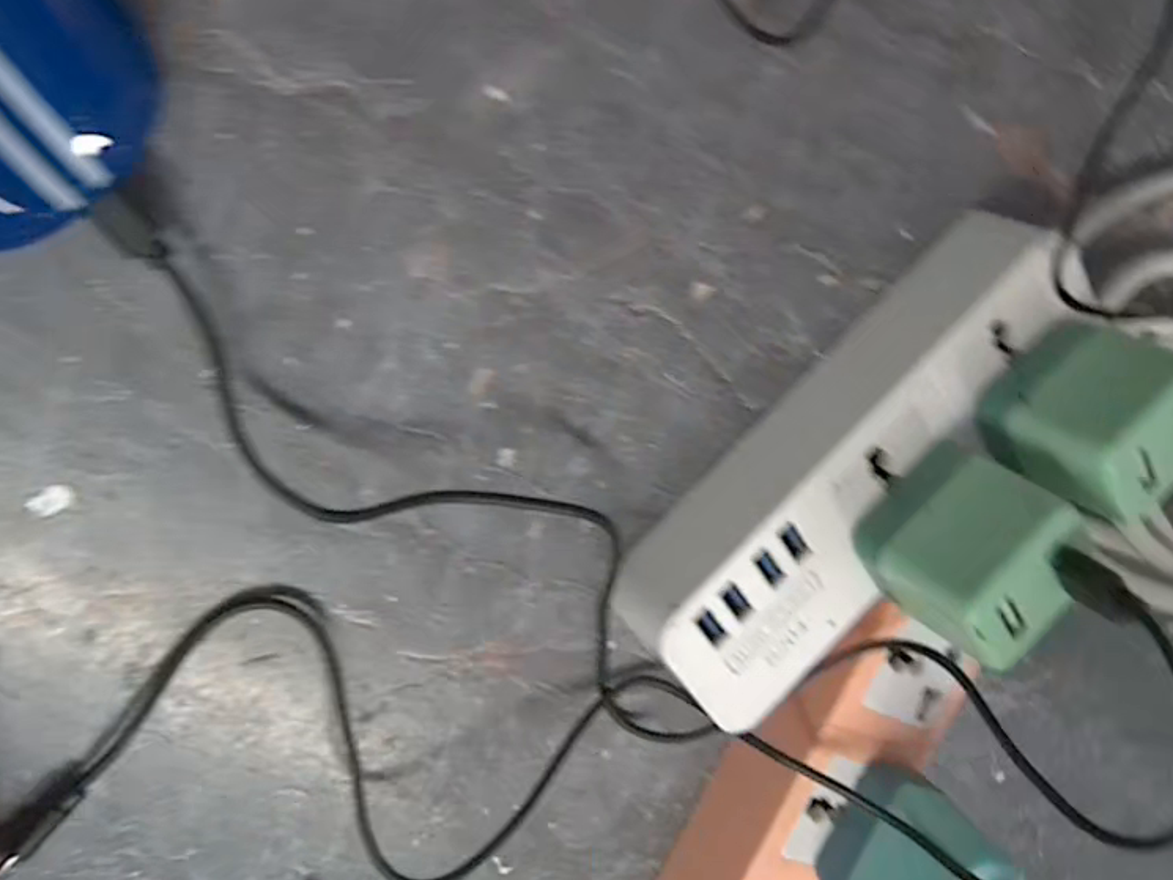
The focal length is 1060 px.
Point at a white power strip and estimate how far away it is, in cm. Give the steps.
Location: (742, 594)
Edge pixels: (666, 666), (1054, 273)
Apparent size = √((1054 − 666)² + (666 − 273)²) = 552 px
Real size ≈ 14.8 cm
Depth = focal length × real size ÷ apparent size = 1060 × 14.8 ÷ 552 = 28.4 cm
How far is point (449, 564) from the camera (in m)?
0.277
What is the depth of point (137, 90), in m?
0.192
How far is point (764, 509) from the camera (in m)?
0.281
